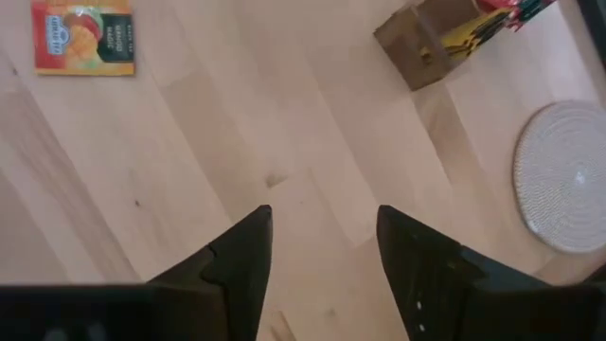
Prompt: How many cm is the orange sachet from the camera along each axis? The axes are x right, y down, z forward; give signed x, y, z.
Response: -19.0, -12.1, 26.4

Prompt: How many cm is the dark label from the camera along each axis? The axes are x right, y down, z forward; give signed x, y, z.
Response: -16.4, -11.1, 27.1

